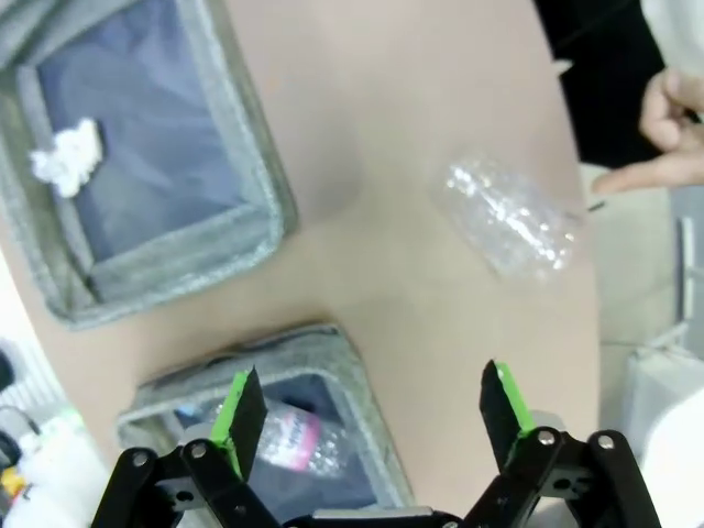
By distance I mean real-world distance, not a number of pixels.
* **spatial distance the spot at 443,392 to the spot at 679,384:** 1.569m.
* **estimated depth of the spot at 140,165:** 0.305m.
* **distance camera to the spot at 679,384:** 1.222m.
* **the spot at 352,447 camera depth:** 0.388m.
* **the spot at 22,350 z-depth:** 0.494m.
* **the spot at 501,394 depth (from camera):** 0.115m.
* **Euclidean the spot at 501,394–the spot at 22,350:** 0.699m.
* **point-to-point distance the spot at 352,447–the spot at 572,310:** 0.269m.
